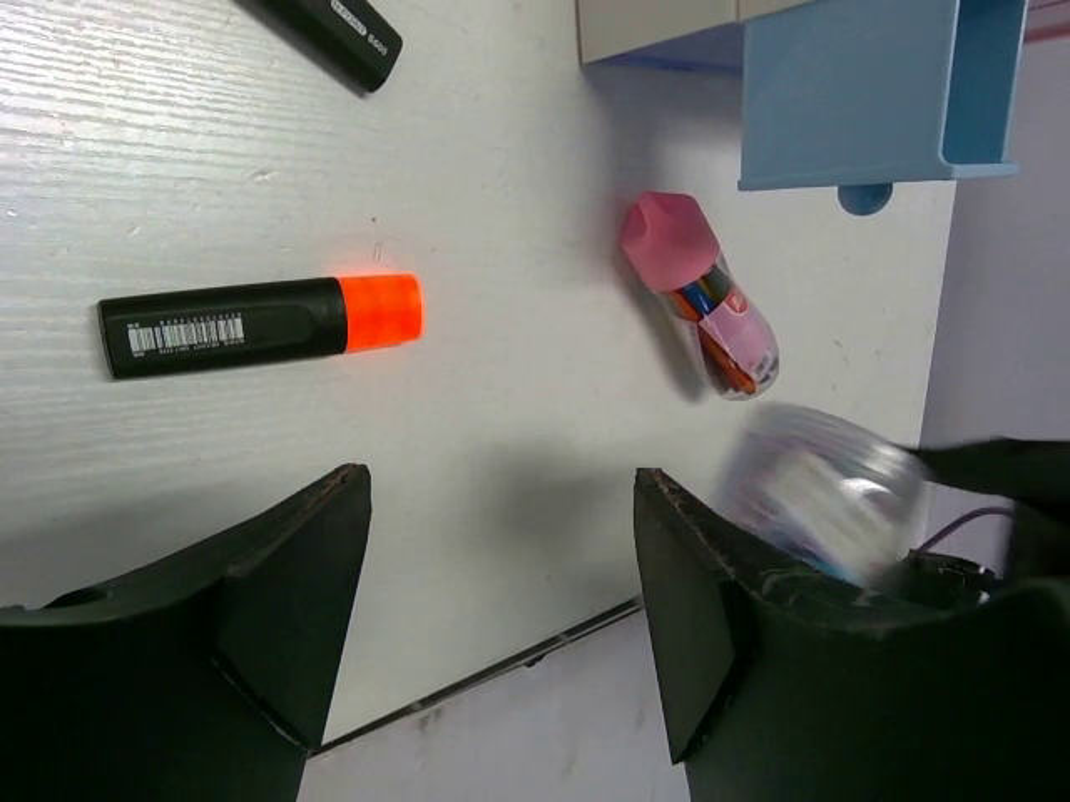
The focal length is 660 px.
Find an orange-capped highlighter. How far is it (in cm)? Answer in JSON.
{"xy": [254, 324], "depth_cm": 21.3}
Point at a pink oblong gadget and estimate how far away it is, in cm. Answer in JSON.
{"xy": [671, 243], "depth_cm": 31.6}
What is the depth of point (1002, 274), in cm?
66.4
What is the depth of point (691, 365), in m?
0.40
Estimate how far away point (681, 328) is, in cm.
35.8
